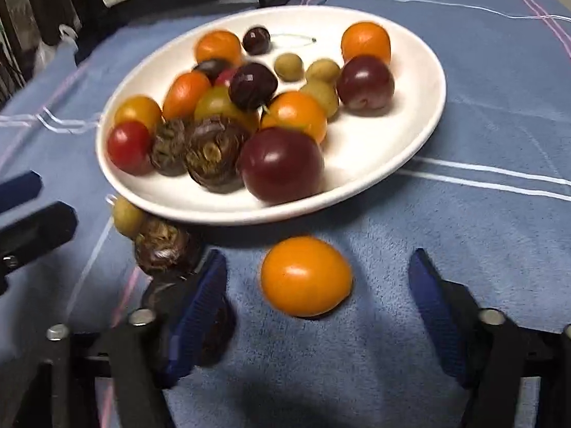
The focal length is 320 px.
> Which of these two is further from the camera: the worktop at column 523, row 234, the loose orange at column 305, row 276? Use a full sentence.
From the camera's viewpoint, the farther of the worktop at column 523, row 234 and the loose orange at column 305, row 276 is the worktop.
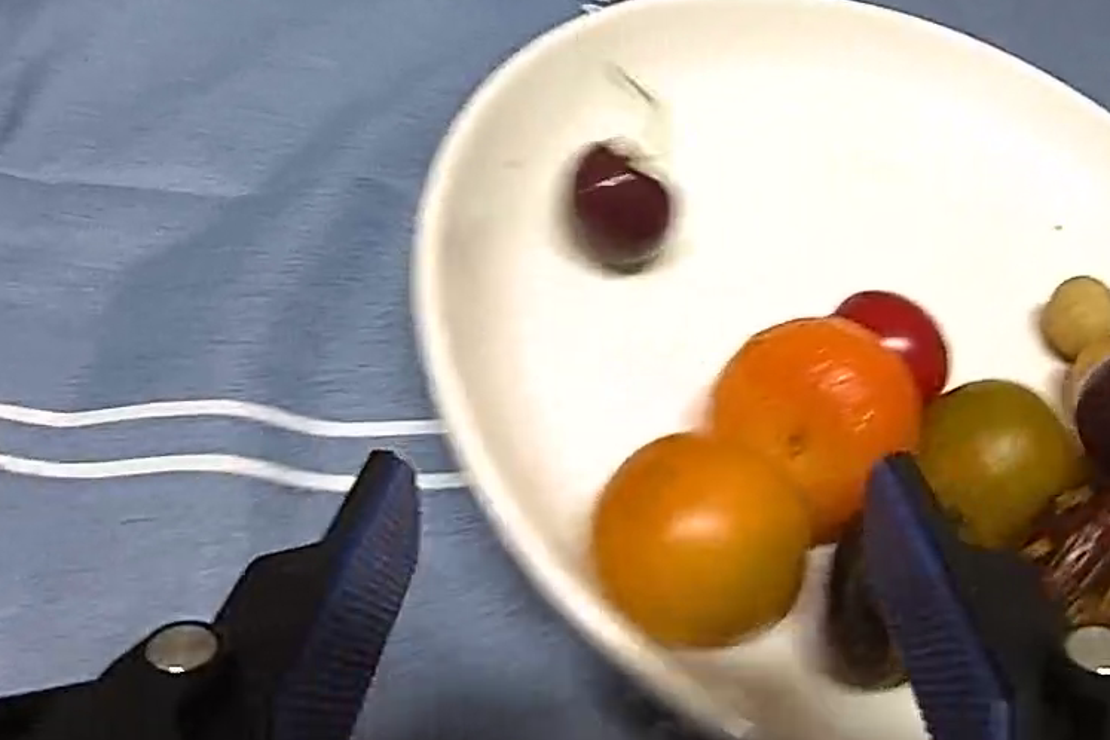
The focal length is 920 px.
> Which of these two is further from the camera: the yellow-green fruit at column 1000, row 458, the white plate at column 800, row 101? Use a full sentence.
From the camera's viewpoint, the farther of the yellow-green fruit at column 1000, row 458 and the white plate at column 800, row 101 is the white plate.
